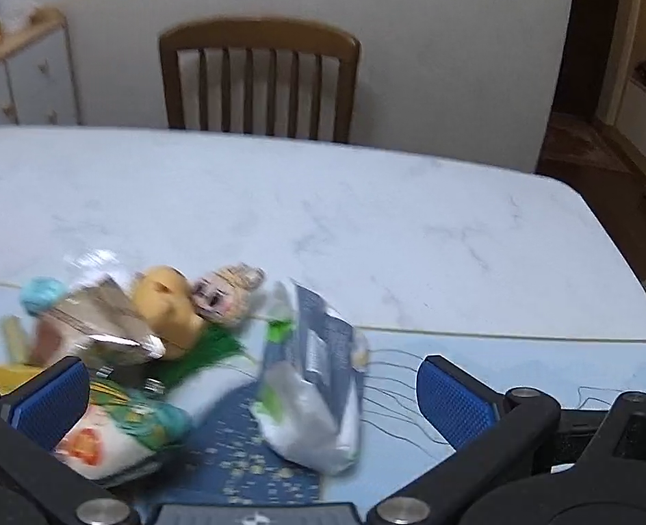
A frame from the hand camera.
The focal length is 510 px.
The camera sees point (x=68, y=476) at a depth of 6.0 centimetres.
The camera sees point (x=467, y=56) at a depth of 115.5 centimetres.
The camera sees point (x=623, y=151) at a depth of 246.2 centimetres.
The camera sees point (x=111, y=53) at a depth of 114.9 centimetres.
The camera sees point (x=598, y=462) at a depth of 6.5 centimetres.
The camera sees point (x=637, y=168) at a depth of 233.3 centimetres.
